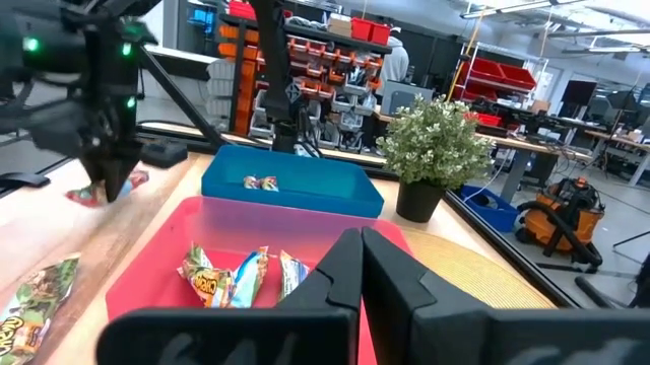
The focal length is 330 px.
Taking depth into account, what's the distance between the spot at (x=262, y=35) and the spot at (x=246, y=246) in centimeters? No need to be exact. roughly 39 centimetres
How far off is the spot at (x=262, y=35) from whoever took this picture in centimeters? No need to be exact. roughly 58 centimetres
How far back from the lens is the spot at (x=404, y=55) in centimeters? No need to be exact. roughly 249 centimetres
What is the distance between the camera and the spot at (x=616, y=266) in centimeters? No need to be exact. roughly 253 centimetres
